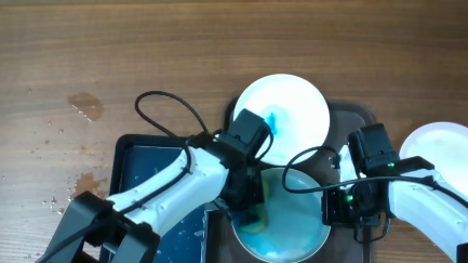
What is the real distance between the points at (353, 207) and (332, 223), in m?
0.05
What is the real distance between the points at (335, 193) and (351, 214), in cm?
4.7
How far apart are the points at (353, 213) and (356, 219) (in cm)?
1.5
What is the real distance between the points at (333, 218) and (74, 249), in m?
0.46
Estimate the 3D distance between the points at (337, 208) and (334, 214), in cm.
1.3
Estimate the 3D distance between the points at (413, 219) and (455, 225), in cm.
9.7
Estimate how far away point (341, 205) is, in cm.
82.0
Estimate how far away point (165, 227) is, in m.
0.54
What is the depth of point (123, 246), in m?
0.46
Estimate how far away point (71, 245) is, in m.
0.47
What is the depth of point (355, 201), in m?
0.78
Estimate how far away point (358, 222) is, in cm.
81.9
